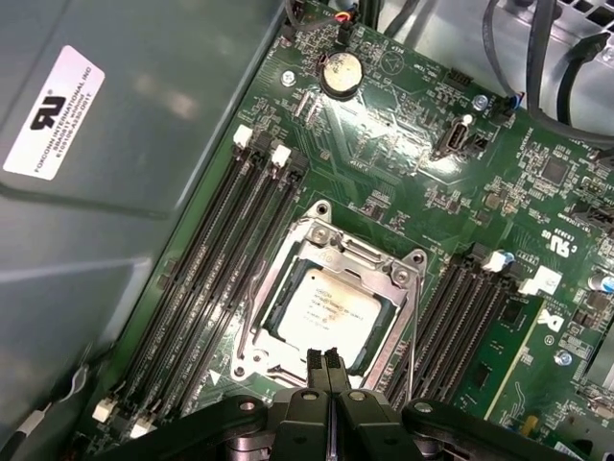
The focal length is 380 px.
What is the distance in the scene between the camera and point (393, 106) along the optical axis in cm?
20.0

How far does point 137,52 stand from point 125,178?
0.043m

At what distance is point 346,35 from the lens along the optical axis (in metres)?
0.191

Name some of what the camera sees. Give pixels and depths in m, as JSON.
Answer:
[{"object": "cpu", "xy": [326, 304], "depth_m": 0.191}, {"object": "green motherboard", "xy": [403, 163], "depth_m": 0.200}]

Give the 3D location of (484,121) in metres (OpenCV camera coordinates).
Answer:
(0.096, -0.062, 0.200)

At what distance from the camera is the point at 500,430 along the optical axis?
9.1 cm

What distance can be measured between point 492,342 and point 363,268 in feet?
0.242

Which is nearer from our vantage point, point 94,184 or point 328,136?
point 94,184

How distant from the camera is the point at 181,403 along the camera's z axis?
0.197 metres

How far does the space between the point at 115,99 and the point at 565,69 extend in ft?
0.767

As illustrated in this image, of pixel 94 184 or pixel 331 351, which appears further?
pixel 331 351

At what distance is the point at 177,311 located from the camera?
19.6 cm

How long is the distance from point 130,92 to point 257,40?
9.9cm

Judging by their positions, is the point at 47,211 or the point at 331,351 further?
the point at 331,351

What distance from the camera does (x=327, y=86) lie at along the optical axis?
195mm

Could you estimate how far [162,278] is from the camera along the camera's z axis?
198 millimetres

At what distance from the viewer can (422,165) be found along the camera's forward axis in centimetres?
20.0

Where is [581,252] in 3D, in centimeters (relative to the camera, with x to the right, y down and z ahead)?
(14.8, 0.8, 20.1)
